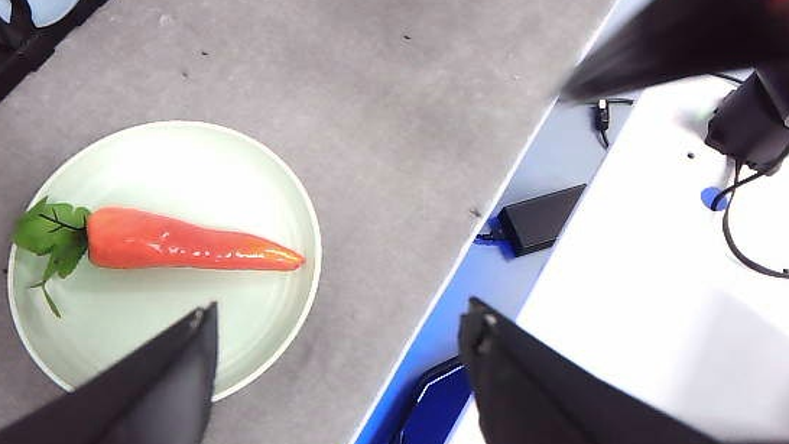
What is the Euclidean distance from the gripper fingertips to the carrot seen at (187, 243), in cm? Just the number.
31
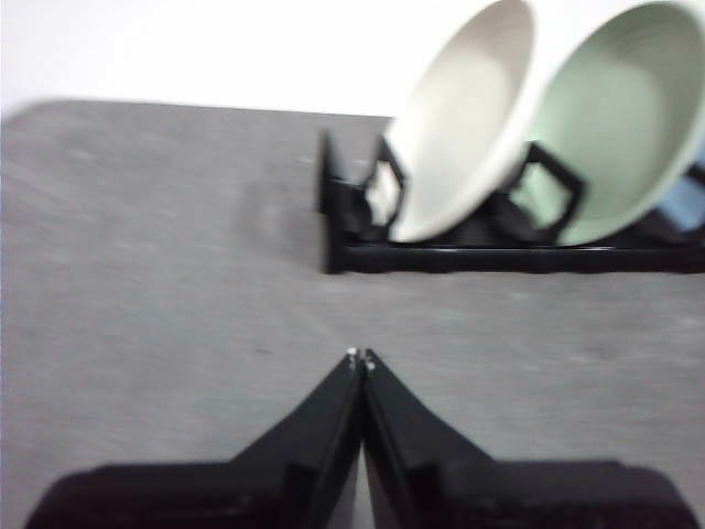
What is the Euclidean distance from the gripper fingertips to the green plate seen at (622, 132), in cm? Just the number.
39
